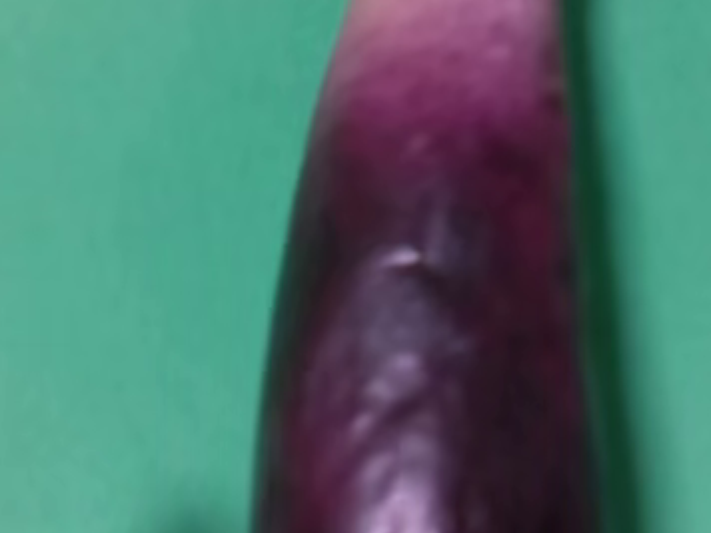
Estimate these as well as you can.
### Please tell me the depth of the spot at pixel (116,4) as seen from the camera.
about 0.185 metres

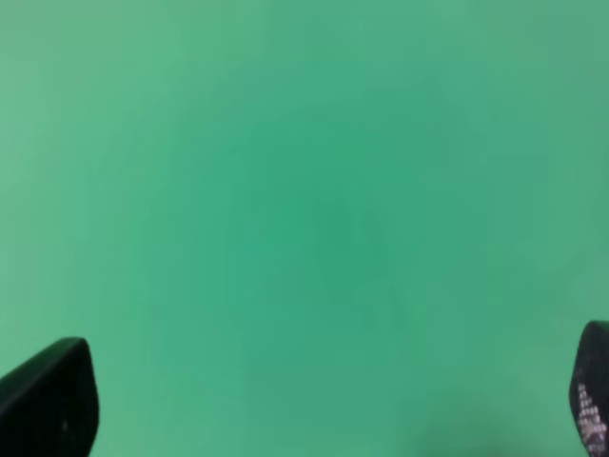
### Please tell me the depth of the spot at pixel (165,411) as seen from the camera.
about 0.327 metres

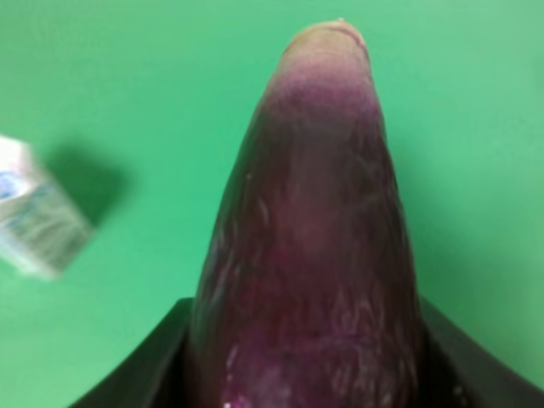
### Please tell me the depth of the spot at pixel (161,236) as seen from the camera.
about 0.327 metres

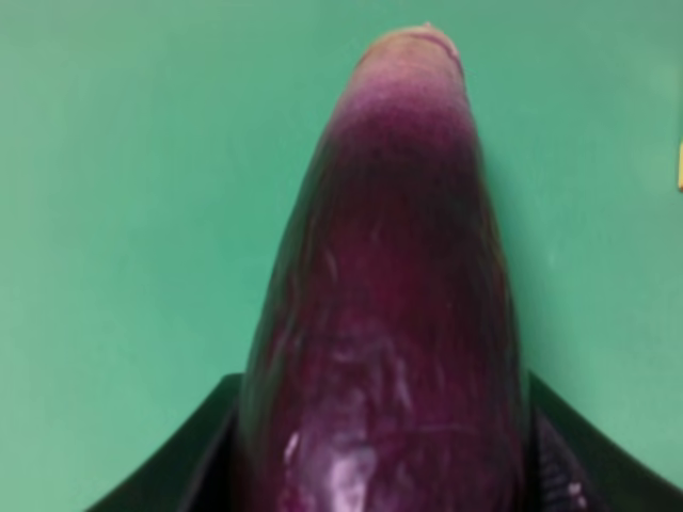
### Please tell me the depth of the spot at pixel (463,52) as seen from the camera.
about 0.242 metres

